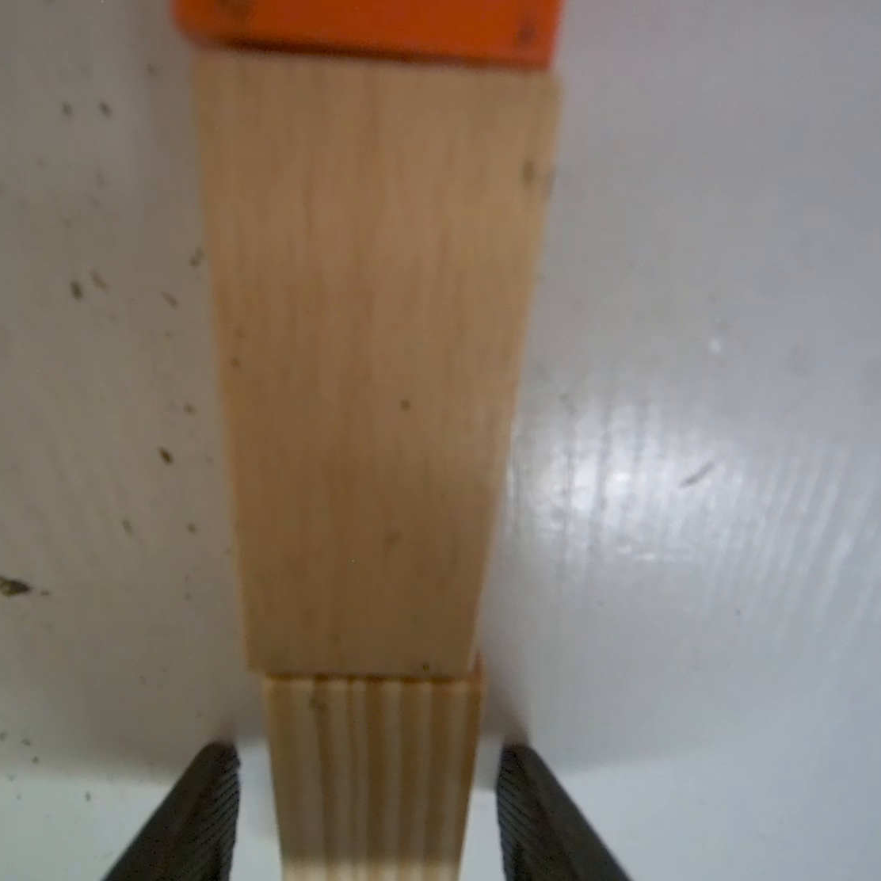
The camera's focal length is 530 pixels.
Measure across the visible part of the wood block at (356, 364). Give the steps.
Real span ≈ 5.7 cm
Endpoints: (335, 672), (378, 61)
Span in pixels = √((378 - 335)² + (672 - 61)²) = 613 px
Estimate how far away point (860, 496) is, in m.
0.072
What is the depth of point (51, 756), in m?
0.094
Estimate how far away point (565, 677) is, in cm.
8.6
